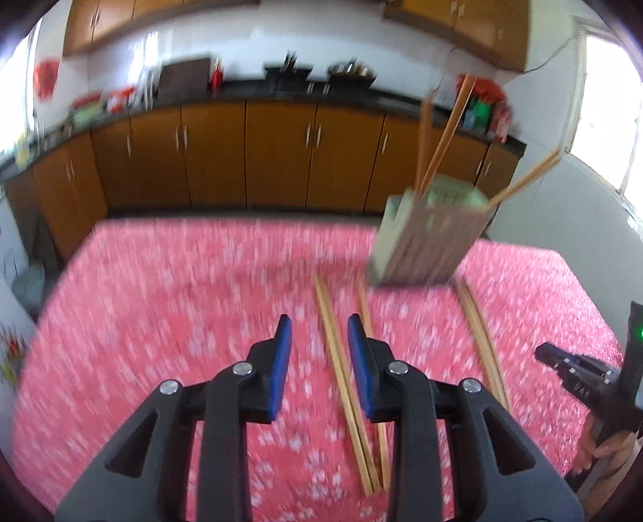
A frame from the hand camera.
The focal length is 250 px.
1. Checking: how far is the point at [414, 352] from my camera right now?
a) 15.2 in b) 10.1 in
b
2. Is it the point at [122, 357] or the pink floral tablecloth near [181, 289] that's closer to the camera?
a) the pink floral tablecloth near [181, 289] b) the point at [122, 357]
b
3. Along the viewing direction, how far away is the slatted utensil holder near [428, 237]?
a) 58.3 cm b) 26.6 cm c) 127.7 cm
b
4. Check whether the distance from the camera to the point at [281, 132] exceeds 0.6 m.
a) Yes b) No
a
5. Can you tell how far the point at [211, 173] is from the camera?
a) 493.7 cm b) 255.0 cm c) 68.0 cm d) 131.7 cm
d
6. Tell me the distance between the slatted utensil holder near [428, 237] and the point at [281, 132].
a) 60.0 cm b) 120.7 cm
b
